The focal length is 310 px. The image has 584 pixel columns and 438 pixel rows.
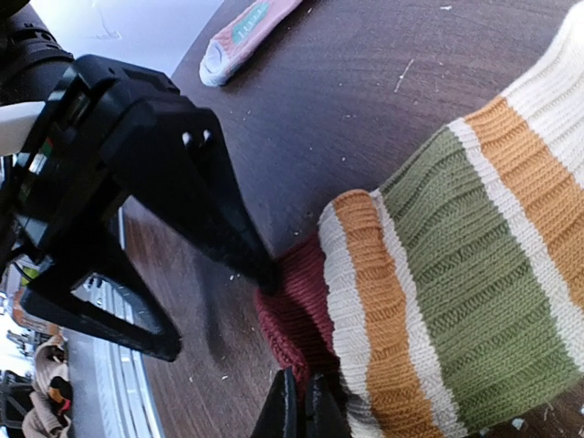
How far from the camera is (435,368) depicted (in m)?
0.066

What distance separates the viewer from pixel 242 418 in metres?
0.114

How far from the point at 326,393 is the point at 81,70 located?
11.5 cm

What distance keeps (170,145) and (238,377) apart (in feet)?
0.337

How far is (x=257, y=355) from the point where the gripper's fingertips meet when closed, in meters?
0.035

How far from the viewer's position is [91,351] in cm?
31.1

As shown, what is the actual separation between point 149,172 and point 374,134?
3.30 inches

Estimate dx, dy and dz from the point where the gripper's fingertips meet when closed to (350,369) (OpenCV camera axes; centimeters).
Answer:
(1.3, -1.2, -1.4)

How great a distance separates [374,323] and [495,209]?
0.045m

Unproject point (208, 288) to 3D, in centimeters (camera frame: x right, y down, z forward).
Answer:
(-4.9, 3.9, 16.3)

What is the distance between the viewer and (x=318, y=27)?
17.9 cm

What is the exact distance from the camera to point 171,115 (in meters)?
0.083

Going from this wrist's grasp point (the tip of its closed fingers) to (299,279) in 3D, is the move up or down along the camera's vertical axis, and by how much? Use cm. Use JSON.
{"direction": "up", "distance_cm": 3.2}

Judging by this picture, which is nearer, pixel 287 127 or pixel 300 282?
pixel 300 282

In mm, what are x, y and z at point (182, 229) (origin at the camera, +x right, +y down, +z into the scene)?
(-35, 4, 92)

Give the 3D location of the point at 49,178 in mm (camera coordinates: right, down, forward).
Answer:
(-79, -12, 77)

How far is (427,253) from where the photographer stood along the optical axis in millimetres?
80

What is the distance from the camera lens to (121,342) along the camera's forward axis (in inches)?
4.52

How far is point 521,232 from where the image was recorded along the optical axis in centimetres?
6.4

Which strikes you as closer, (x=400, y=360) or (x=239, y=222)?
(x=400, y=360)

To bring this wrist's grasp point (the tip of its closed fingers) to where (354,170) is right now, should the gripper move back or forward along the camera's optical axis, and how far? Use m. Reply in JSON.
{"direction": "forward", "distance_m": 0.027}

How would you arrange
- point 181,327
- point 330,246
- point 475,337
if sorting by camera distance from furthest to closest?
point 181,327
point 330,246
point 475,337

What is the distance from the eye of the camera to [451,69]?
0.099 m

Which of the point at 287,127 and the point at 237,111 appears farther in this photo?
the point at 237,111

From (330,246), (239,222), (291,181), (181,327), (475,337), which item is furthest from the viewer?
(181,327)

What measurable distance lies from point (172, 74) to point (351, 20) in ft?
1.565

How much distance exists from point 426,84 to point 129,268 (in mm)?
163
